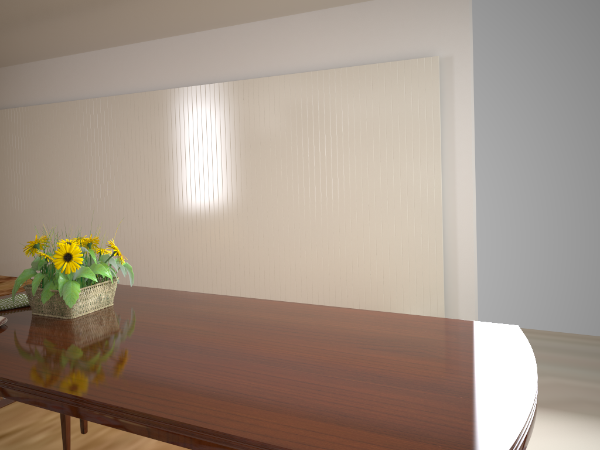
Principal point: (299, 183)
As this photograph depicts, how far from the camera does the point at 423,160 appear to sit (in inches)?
150

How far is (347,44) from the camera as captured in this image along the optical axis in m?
4.12

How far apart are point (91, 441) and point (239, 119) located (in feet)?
9.34

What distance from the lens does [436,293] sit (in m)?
3.81

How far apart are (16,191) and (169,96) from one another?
2473 mm

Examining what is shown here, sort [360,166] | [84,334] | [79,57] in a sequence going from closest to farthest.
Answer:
[84,334]
[360,166]
[79,57]

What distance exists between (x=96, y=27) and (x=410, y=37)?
269 centimetres

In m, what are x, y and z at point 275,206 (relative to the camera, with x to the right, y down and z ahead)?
(-0.21, 0.20, 4.40)

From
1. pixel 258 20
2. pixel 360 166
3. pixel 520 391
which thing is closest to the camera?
pixel 520 391

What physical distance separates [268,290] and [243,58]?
6.70ft

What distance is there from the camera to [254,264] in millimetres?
4522

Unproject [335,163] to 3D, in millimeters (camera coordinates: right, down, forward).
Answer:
(283, -163, 4135)

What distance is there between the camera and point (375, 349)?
1157mm

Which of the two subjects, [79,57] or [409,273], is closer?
[409,273]

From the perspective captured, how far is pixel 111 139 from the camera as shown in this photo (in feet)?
17.2

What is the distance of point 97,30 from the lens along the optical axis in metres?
4.64

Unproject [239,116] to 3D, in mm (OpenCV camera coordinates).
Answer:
(-530, -583, 4530)

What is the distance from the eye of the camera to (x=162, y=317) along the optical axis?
146 cm

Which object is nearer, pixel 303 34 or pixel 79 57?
pixel 303 34

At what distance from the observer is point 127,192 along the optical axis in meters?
5.17

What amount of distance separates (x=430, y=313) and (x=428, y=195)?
2.88 ft

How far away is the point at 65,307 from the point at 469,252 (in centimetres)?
297

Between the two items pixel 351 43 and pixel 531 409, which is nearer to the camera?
pixel 531 409
